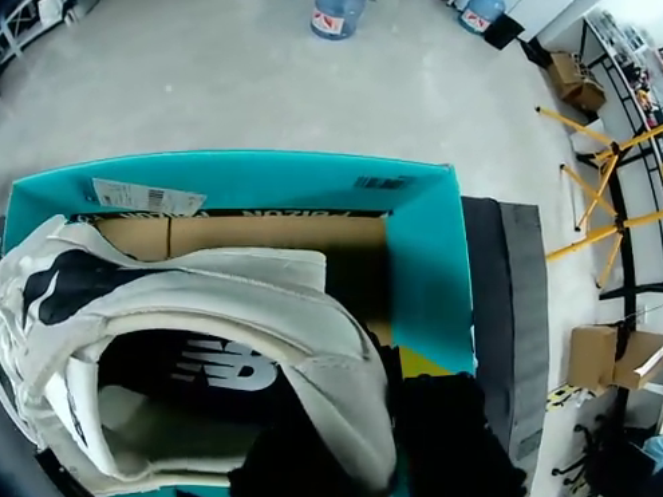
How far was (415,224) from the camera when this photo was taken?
243 millimetres

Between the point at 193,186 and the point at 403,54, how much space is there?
1.67 metres

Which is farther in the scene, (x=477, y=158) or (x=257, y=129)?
(x=477, y=158)

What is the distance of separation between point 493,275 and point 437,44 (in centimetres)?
181.4

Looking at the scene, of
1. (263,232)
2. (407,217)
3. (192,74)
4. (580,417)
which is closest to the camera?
(407,217)

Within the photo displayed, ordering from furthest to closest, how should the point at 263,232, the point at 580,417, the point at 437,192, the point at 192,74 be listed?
1. the point at 580,417
2. the point at 192,74
3. the point at 263,232
4. the point at 437,192

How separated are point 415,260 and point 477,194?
4.061 feet

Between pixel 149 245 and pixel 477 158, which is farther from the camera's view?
pixel 477 158

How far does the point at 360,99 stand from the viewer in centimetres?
123.8

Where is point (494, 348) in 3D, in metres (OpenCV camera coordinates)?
(0.229, 0.148, 0.336)

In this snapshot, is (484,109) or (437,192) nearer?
(437,192)

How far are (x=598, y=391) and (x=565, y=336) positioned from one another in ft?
1.52

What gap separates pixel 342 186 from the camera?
0.22 meters

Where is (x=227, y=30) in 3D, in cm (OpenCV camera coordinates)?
(-67.3, -123.3, 118.5)

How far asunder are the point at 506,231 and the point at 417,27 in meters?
1.84

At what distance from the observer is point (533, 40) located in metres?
1.62

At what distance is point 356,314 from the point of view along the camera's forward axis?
0.31 meters

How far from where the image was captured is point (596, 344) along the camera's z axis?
1.04 m

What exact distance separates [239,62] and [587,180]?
2.58m

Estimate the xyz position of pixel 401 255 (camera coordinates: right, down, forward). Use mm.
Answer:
(70, 7, 279)

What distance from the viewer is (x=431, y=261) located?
0.22 metres

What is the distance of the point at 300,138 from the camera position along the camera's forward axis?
1154 mm

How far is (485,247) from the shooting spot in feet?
1.18
